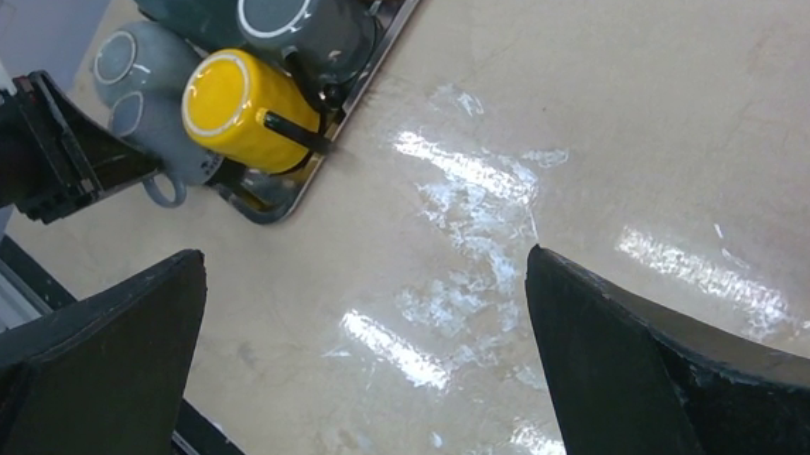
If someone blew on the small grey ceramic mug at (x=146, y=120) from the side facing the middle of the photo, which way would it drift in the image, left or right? Left
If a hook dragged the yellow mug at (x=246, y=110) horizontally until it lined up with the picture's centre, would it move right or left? Right
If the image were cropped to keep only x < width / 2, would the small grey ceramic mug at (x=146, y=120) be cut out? No
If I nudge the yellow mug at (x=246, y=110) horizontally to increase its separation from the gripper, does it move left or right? Left
